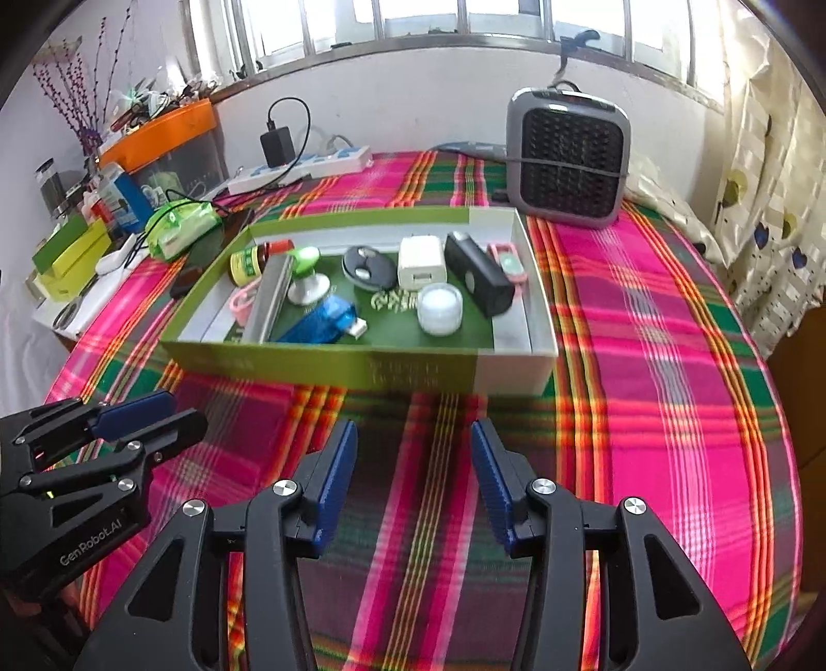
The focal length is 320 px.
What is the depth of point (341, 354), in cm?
14.3
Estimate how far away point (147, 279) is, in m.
0.301
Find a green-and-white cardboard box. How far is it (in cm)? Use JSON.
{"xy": [517, 366], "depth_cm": 13.6}
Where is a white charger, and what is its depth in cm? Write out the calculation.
Position in the image: (419, 264)
Endpoints: (397, 264), (444, 261)
Span in pixels = sqrt((444 - 397)^2 + (264 - 261)^2) = 47 px
Physical span: about 3.2 cm
Distance from the camera = focal length * physical span / span in pixels = 320 * 3.2 / 47 = 21.8 cm
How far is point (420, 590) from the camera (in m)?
0.101
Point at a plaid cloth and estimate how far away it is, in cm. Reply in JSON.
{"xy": [658, 406], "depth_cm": 13.8}
